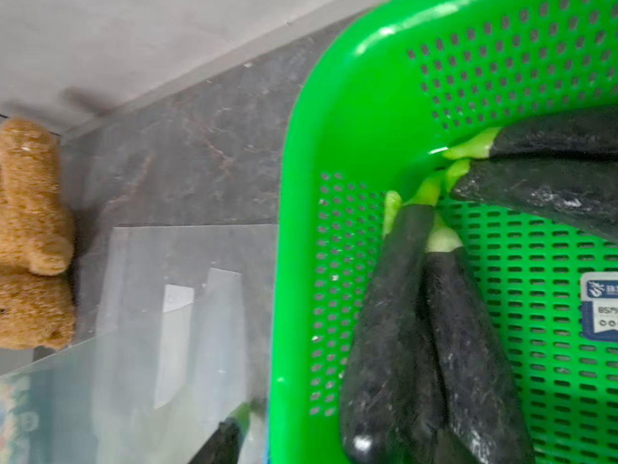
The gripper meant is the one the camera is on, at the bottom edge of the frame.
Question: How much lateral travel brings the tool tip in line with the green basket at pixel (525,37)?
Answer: Right: 3.3 inches

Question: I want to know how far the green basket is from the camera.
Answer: 5.9 inches

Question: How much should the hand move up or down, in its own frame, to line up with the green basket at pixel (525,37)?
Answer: Up: 4.1 inches

